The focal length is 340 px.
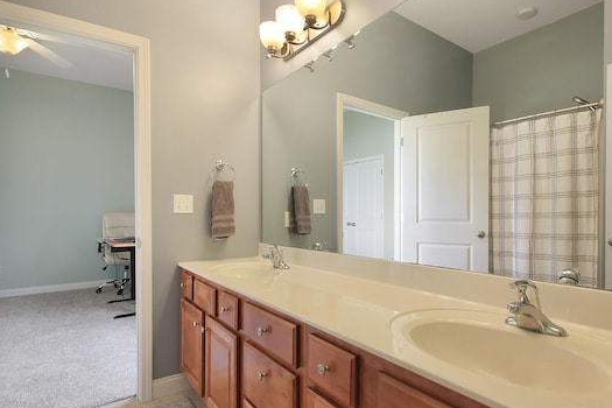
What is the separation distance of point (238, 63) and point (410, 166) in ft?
5.12

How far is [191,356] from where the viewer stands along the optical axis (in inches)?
73.8

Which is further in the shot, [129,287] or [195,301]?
[129,287]

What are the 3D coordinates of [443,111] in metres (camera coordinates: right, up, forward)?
(0.51, 0.34, 1.23)

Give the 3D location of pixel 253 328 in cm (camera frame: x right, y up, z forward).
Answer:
(-19, -47, 126)

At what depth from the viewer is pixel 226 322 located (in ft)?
4.80

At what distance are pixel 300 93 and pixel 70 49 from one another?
10.6 feet

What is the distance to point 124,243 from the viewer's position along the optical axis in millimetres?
4100

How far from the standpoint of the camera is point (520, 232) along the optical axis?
3.30 ft

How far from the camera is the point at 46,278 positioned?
4597 millimetres

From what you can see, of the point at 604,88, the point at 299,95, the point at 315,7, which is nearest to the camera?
the point at 604,88

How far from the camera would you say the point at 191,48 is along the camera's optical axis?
2.19 metres

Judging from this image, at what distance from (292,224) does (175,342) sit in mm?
1016

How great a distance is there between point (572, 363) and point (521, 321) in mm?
139

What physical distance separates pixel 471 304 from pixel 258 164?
67.8 inches

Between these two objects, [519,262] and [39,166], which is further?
[39,166]

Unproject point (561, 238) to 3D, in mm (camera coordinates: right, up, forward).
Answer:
(743, -100, 919)

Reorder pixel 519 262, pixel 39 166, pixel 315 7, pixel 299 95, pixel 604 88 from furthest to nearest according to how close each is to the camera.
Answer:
1. pixel 39 166
2. pixel 299 95
3. pixel 315 7
4. pixel 519 262
5. pixel 604 88

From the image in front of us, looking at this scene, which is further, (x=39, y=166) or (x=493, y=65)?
(x=39, y=166)

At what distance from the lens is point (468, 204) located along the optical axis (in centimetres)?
114

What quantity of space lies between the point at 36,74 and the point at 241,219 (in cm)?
414

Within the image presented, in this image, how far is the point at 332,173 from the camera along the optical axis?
6.05 ft

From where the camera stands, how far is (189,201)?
84.4 inches
